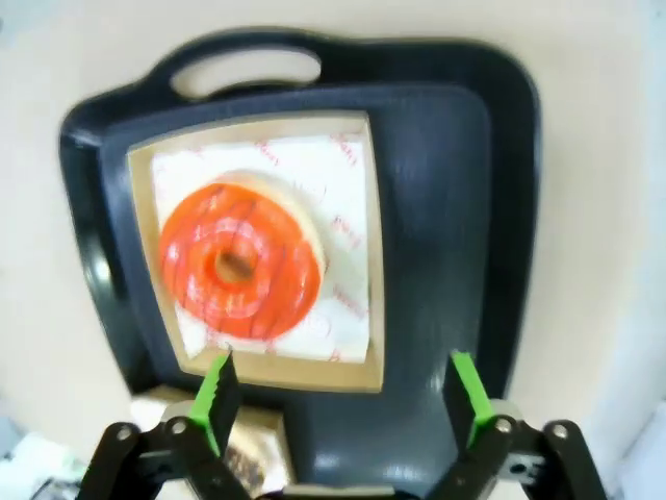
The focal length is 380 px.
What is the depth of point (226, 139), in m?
0.190
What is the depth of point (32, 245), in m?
0.286
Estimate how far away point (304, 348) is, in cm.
23.0
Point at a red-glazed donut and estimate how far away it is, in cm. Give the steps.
Position in the image: (241, 254)
Edges: (183, 200), (301, 318)
Size in pixels = sqrt((301 - 183)^2 + (318 - 200)^2) = 167 px
True size ≈ 8.8 cm
Depth = focal length * true size / size in pixels = 380 * 8.8 / 167 = 20.0 cm
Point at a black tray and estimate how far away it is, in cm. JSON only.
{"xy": [450, 106], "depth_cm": 17.3}
